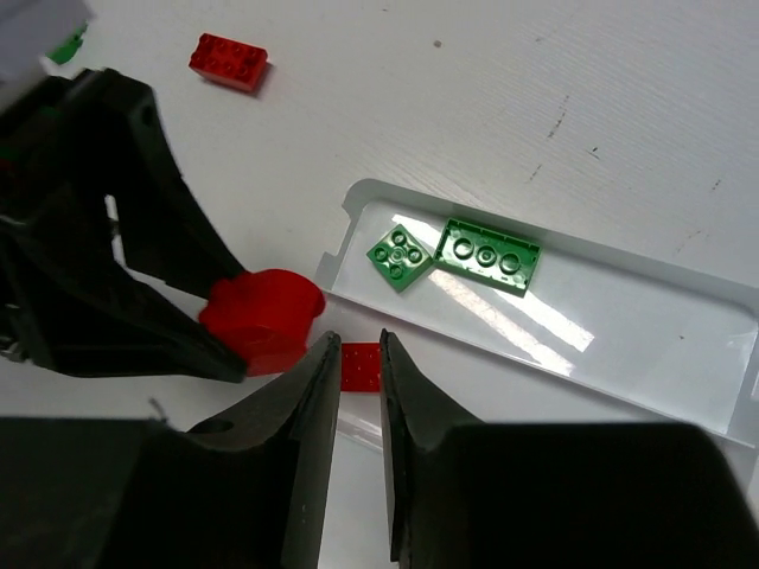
Since the white tray at <652, 334> won't move, the green lego at <499, 260> must go to the right in the image to meet it.
To place the small red studded plastic brick at <233, 64> at the white tray at <652, 334>, the robot would have to move it horizontally to the right in the image.
Along the image's vertical axis, the small red studded plastic brick at <233, 64> is displaced from the white tray at <652, 334> in this direction: up.
